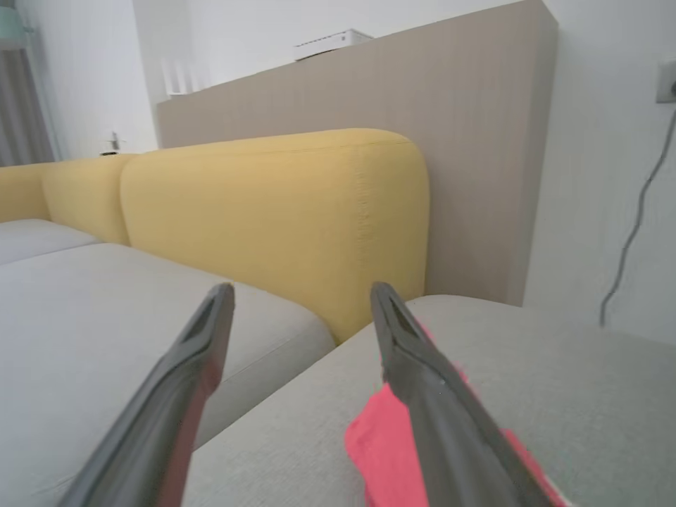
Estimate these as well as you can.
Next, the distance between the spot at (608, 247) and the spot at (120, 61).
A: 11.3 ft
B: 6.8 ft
B
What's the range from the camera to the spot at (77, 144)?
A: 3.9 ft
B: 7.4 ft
B
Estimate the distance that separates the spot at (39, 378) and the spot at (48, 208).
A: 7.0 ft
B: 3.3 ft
A
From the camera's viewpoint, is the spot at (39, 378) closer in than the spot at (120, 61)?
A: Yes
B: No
A
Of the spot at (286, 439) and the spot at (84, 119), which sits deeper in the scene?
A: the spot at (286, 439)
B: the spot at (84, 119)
B
